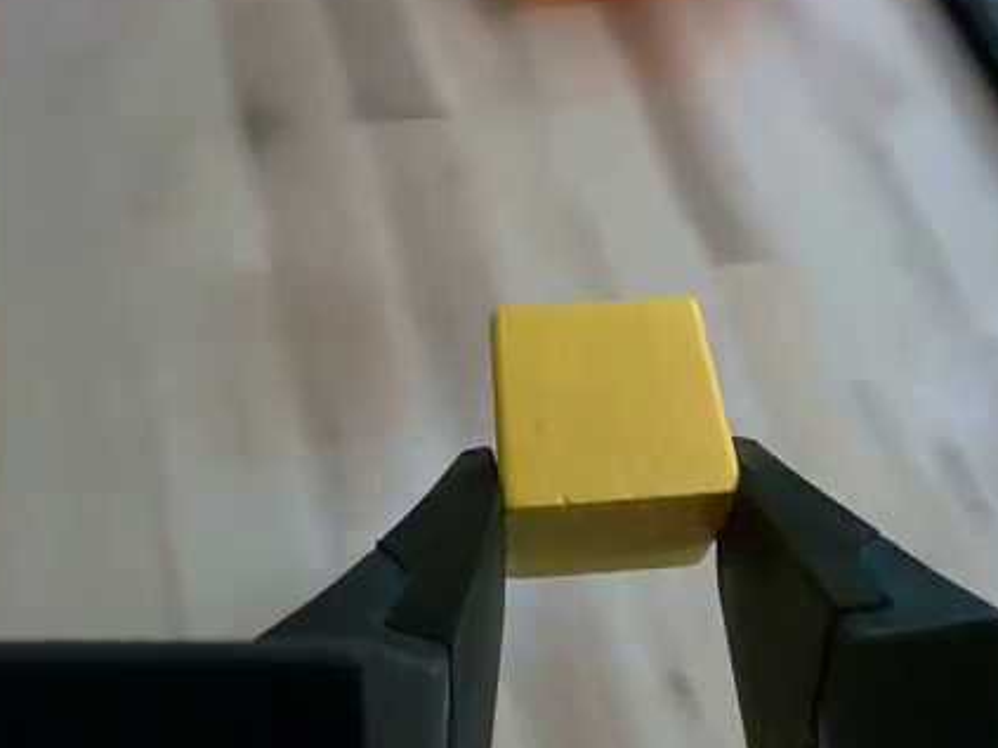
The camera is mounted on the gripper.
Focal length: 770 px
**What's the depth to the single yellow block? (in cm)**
9.8 centimetres.

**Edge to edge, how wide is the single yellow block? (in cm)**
2.9 centimetres.

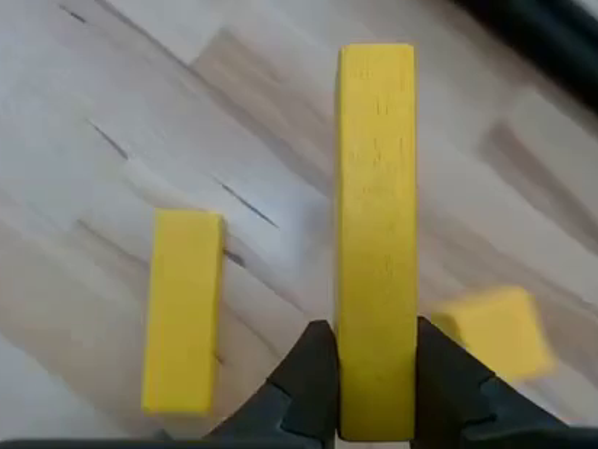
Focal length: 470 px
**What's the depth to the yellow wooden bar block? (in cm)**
9.1 centimetres.

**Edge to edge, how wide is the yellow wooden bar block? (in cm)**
1.5 centimetres.

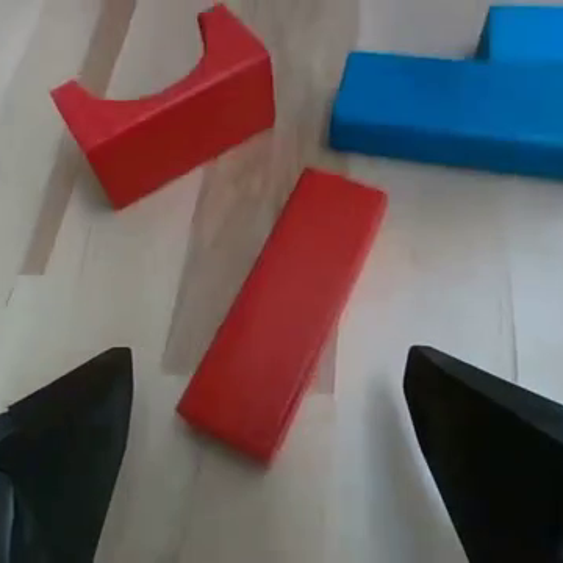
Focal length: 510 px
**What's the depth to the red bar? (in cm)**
12.5 centimetres.

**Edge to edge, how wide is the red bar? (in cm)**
2.5 centimetres.

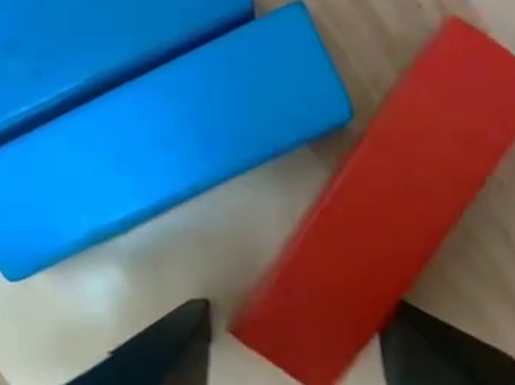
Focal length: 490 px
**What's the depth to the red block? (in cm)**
9.1 centimetres.

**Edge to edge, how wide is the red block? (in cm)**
2.4 centimetres.

